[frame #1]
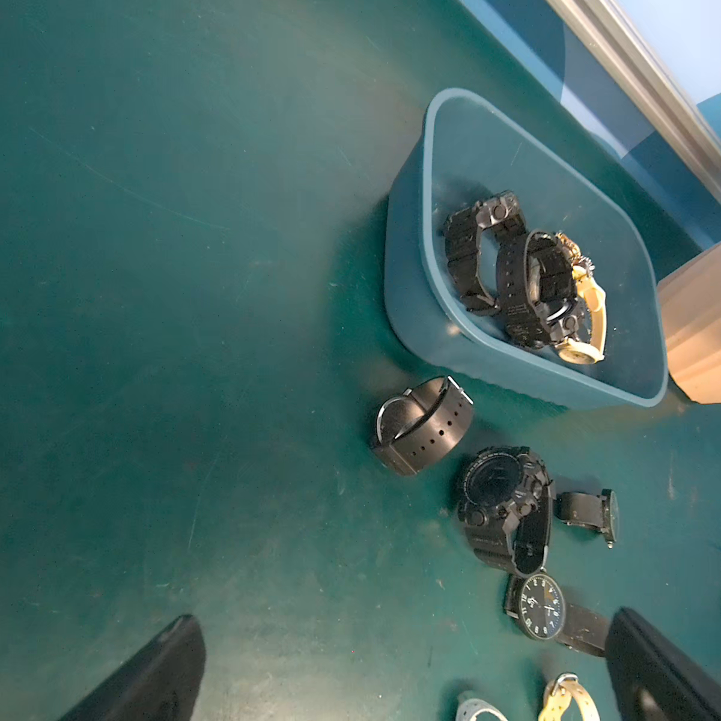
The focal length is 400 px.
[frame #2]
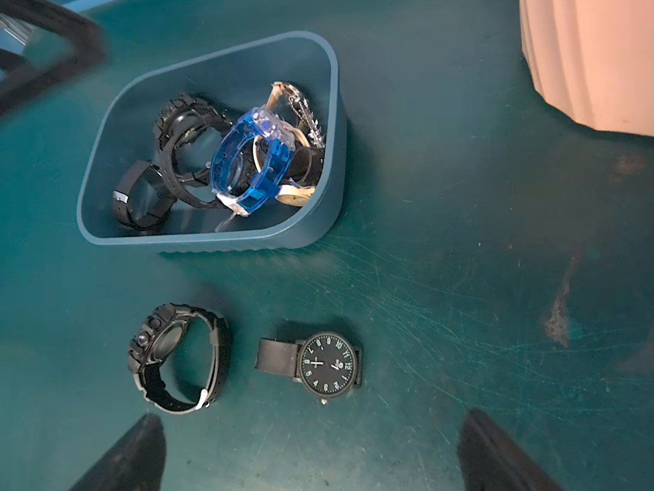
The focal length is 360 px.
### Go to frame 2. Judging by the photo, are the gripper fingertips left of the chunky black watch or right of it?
right

